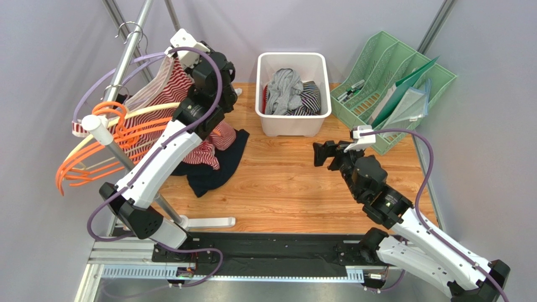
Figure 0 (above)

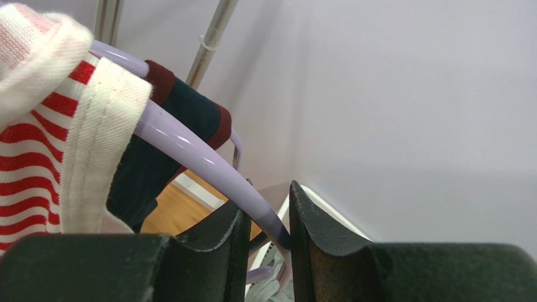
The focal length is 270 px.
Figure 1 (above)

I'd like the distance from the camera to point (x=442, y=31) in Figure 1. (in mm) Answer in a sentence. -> Relative to the camera, point (x=442, y=31) in Figure 1 sits at a depth of 389 millimeters.
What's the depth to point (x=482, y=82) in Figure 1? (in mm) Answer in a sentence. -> The camera is separated from point (x=482, y=82) in Figure 1 by 405 millimeters.
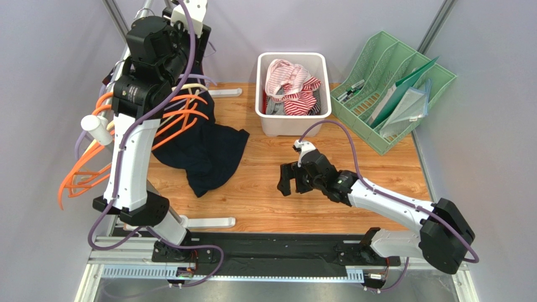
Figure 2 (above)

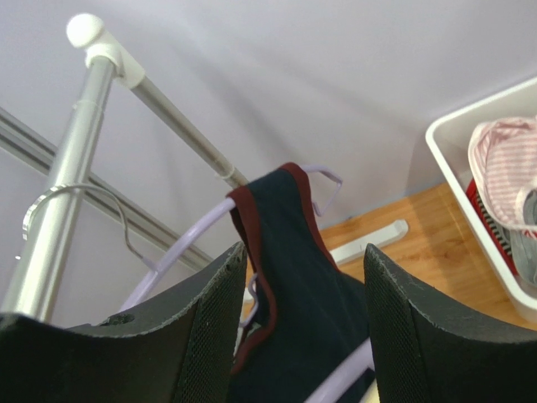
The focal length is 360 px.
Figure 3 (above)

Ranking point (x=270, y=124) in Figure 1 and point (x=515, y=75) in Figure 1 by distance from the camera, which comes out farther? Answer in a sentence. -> Between point (x=270, y=124) in Figure 1 and point (x=515, y=75) in Figure 1, the one lying at greater depth is point (x=270, y=124) in Figure 1.
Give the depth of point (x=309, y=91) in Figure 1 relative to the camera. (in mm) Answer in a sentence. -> The picture puts point (x=309, y=91) in Figure 1 at a depth of 507 millimeters.
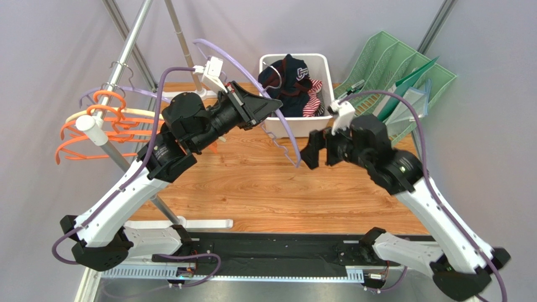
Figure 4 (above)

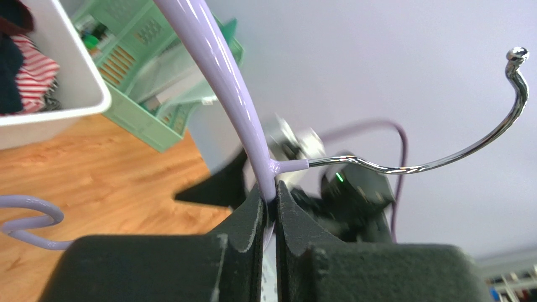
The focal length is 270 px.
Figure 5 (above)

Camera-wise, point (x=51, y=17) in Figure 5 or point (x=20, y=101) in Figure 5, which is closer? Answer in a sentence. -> The nearer to the camera, of point (x=51, y=17) in Figure 5 and point (x=20, y=101) in Figure 5, is point (x=20, y=101) in Figure 5.
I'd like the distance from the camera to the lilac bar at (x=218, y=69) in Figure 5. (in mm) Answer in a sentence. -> Seen from the camera, the lilac bar at (x=218, y=69) in Figure 5 lies at a depth of 79 millimeters.
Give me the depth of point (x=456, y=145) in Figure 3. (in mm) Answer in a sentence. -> By my estimate, point (x=456, y=145) in Figure 3 is 622 millimeters from the camera.
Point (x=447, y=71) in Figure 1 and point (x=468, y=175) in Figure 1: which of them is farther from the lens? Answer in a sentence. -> From the camera's viewpoint, the farther of point (x=447, y=71) in Figure 1 and point (x=468, y=175) in Figure 1 is point (x=468, y=175) in Figure 1.
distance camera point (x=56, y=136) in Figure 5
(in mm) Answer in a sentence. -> The distance between the camera and point (x=56, y=136) in Figure 5 comes out to 533 millimeters.
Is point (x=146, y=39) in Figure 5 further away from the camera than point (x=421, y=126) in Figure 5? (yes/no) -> Yes.
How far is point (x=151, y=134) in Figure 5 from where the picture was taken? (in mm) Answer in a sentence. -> The distance from the camera to point (x=151, y=134) in Figure 5 is 684 millimeters.
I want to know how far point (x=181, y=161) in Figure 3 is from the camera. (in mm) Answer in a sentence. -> Looking through the camera, point (x=181, y=161) in Figure 3 is about 625 millimeters away.
